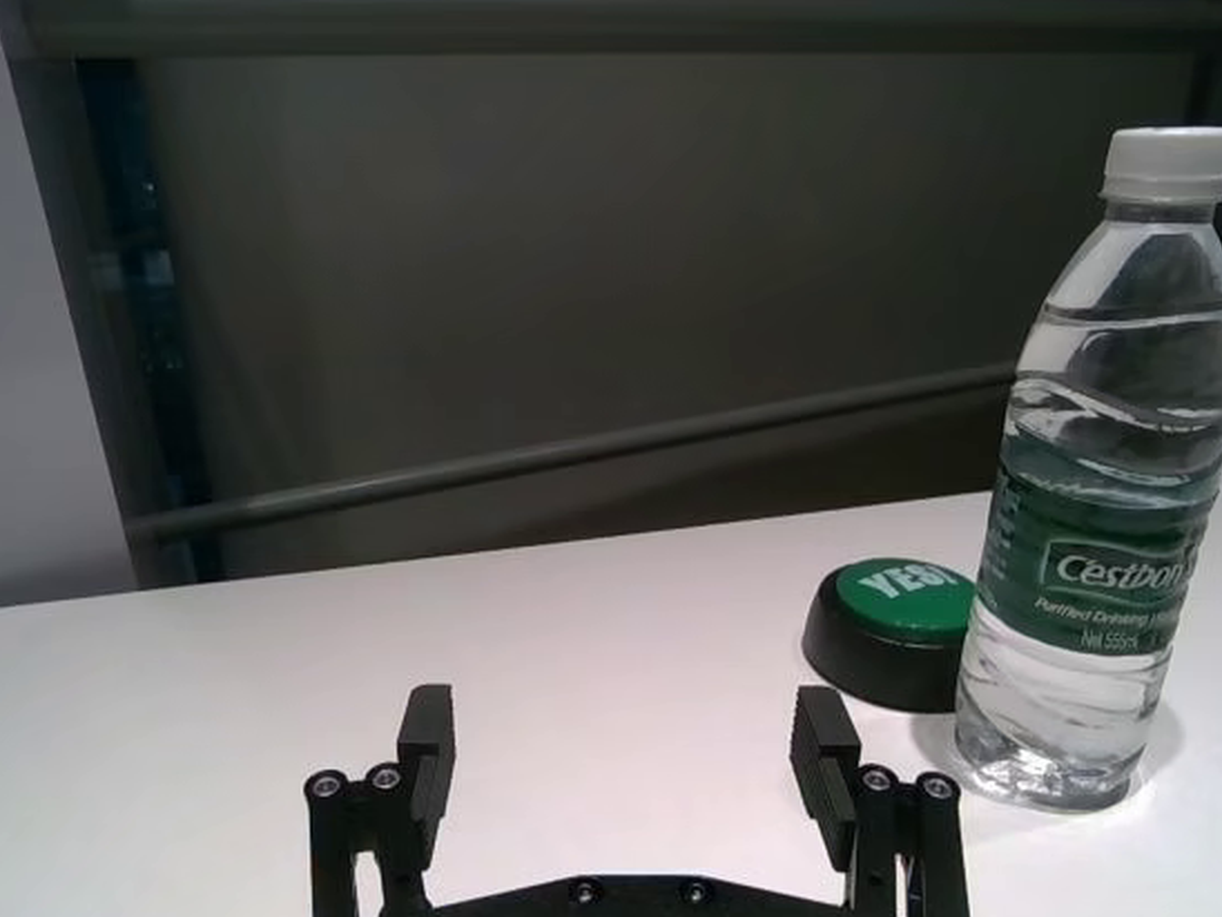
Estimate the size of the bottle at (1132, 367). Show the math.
Actual size ≈ 22.6 cm
Edges: (1020, 802), (1195, 128)
Apparent size = sqrt((1195 - 1020)^2 + (802 - 128)^2) = 696 px
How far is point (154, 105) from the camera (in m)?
0.753
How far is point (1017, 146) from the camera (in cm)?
109.4
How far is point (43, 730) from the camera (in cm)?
38.2
